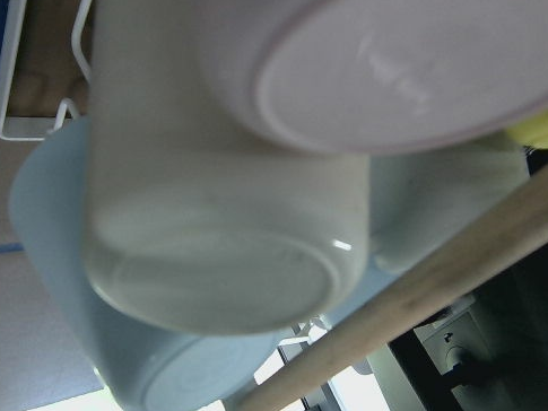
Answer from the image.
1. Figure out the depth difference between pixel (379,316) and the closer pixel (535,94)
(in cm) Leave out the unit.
7.1
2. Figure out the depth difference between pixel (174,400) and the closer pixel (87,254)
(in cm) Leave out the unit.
6.4
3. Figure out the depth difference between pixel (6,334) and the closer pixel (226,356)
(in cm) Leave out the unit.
29.0
